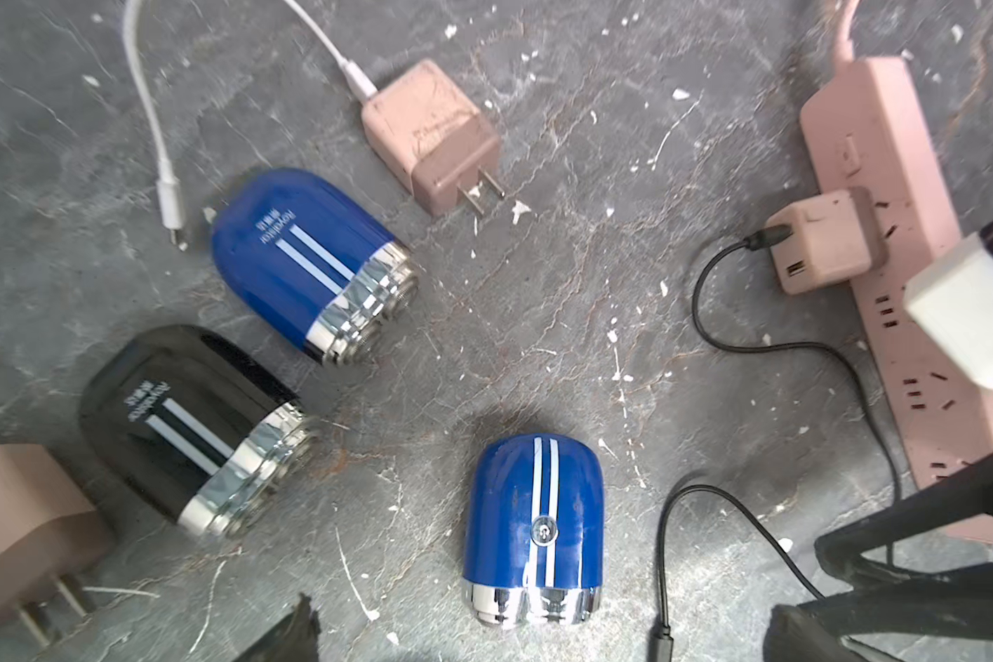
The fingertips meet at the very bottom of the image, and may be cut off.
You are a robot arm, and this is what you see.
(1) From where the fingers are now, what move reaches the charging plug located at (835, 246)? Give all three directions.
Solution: Right by 14.2 centimeters, up by 3.8 centimeters, forward by 16.5 centimeters.
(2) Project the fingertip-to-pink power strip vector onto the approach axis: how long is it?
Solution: Around 19.9 centimeters.
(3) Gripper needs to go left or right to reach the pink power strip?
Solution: Right.
